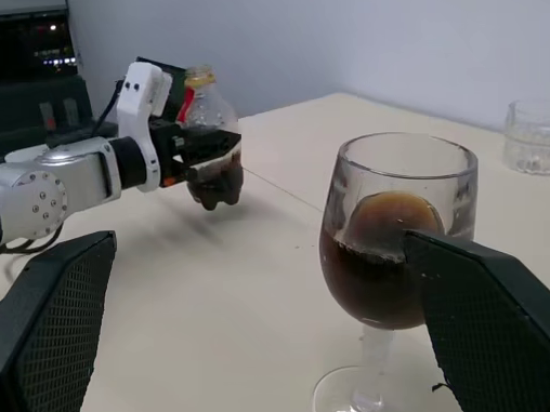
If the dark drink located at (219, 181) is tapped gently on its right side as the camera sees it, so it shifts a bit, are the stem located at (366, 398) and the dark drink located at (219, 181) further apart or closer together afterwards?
Further apart.
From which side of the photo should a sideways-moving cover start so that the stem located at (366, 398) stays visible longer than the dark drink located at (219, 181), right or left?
Left.
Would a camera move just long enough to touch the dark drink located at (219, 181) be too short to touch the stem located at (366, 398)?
No.
